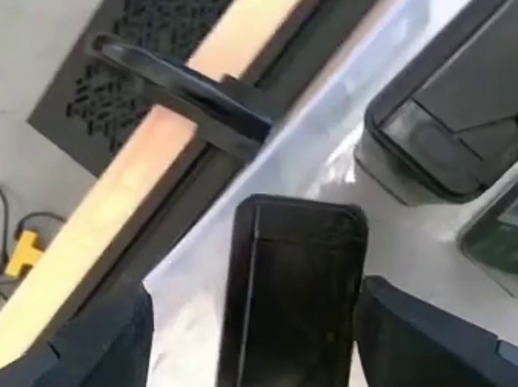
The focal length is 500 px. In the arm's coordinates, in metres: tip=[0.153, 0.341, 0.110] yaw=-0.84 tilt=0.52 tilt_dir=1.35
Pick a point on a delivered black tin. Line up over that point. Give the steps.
Delivered black tin: at (294, 350)
Going straight down, the gripper lands at: (256, 302)
Gap right in the picture ≈ 0.008 m
Gap up in the picture ≈ -0.010 m
Picture right, in the arm's axes = (cos(yaw), sin(yaw)) = (cos(-0.84), sin(-0.84)) = (0.667, -0.745)
Picture up, in the arm's axes = (-sin(yaw), cos(yaw)) = (0.745, 0.667)
Move = gap right * picture right + gap up * picture up = 0.008 * (0.667, -0.745) + (-0.010) * (0.745, 0.667) = (-0.002, -0.013) m
New position = tip + move = (0.153, 0.341) + (-0.002, -0.013) = (0.151, 0.328) m
Length of the move = sqrt((-0.002)^2 + (-0.013)^2) = 0.013 m
Already lined up (within 0.02 m)? 0.013 < 0.02, so yes
